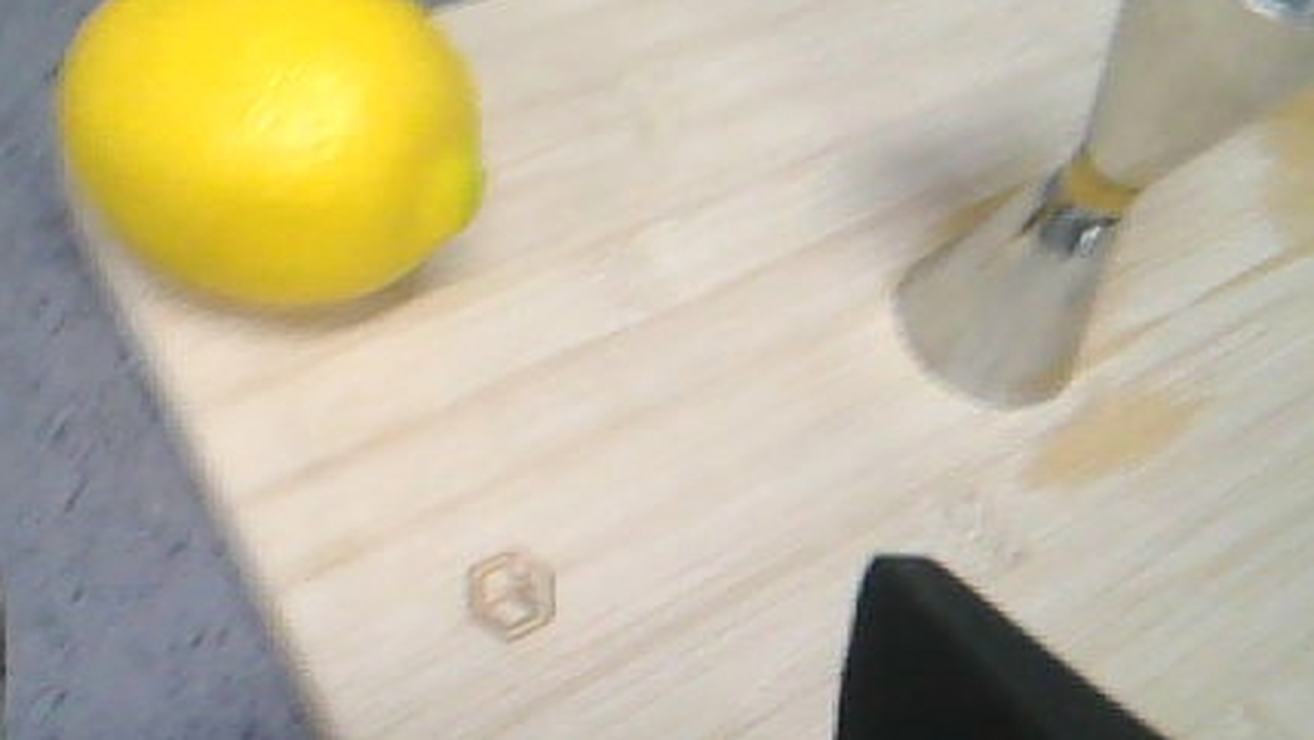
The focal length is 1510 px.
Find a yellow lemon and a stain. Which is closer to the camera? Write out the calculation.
Yellow lemon: pixel (265, 105), depth ≈ 26.7 cm
Stain: pixel (1119, 428), depth ≈ 32.5 cm
Compare the depths: 26.7 < 32.5
Closer: yellow lemon
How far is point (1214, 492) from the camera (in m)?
0.318
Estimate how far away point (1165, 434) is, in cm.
32.6
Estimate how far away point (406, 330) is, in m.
0.314
